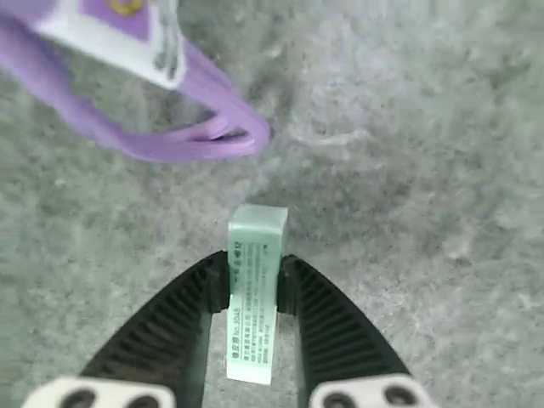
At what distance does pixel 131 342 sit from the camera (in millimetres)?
90

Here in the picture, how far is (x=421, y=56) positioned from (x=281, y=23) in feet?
0.135

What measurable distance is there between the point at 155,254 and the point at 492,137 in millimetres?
116

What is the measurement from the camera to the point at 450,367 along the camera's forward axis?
0.149 meters

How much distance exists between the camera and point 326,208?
0.418ft

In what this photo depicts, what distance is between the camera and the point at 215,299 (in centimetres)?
11.5

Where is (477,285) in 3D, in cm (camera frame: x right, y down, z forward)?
(7.0, 2.8, 13.6)

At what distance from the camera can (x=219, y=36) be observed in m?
0.110

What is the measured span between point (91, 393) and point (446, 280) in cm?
11.4

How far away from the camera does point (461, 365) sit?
0.149 m

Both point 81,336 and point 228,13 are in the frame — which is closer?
point 228,13

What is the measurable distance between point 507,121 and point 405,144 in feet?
0.100

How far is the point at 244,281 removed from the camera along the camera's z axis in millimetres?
123

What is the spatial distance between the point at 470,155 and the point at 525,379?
9.7 cm

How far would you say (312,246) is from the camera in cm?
13.2

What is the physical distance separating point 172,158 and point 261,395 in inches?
4.23

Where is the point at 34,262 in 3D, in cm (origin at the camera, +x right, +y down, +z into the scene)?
(-8.7, 2.0, 13.6)

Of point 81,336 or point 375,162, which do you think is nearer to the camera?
point 375,162

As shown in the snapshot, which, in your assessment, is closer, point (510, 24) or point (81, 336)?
point (510, 24)

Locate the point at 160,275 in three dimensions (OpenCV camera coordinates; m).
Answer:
(-0.043, 0.026, 0.137)

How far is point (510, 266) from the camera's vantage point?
0.436 feet
